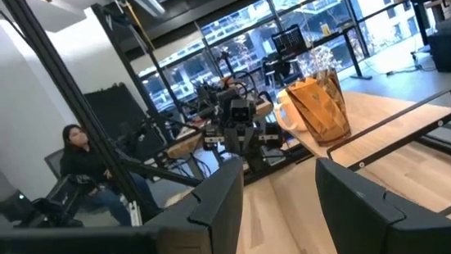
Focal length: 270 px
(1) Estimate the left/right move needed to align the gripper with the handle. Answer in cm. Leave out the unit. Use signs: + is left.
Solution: -6.1
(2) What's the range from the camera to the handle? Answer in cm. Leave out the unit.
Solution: 55.3
